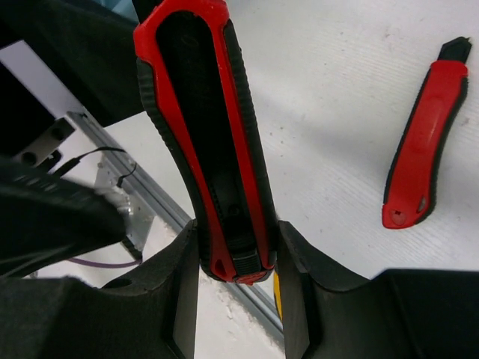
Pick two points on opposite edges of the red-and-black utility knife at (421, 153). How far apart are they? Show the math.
Real size ≈ 15.6 cm
Edges: (400, 228), (454, 40)
Size in pixels = √((454 - 400)² + (228 - 40)²) = 196 px
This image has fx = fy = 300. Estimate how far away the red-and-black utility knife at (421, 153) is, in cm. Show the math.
Depth = focal length · real size / size in pixels = 300 · 15.6 / 196 = 23.9 cm
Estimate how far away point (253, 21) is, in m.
0.349
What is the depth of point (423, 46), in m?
0.245
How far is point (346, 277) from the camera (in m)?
0.075
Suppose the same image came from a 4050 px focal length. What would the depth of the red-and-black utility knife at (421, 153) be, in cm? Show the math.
Depth = focal length · real size / size in pixels = 4050 · 15.6 / 196 = 322.3 cm
